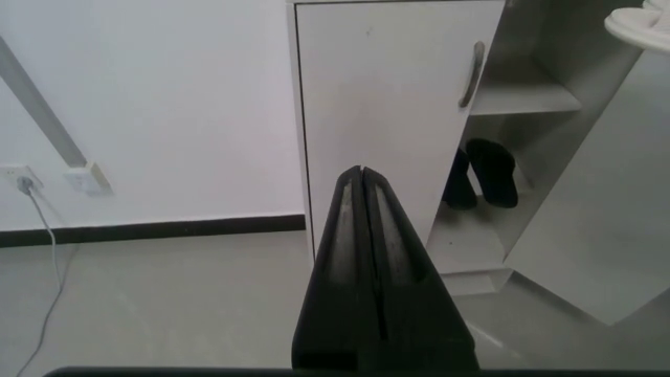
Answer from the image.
Q1. Which one is more distant from the lens: the black slippers at (492,172) or the surface at (108,327)?
1: the surface at (108,327)
2: the black slippers at (492,172)
A1. 1

Q2. Which sits closer to the camera, the surface at (382,61) or the surface at (204,23), in this frame?
1: the surface at (204,23)
2: the surface at (382,61)
A2. 2

Q3. What's the z-distance of the surface at (526,315) from the camera?
1: 0.885 m
2: 1.461 m
A3. 1

Q4. Tell me the distance between the camera and the surface at (432,141).
1: 0.518 m
2: 0.224 m
3: 0.341 m
4: 0.147 m
A4. 1

Q5. Which of the two, the surface at (463,86) or the surface at (237,201), is further from the camera?
1: the surface at (463,86)
2: the surface at (237,201)
A5. 2

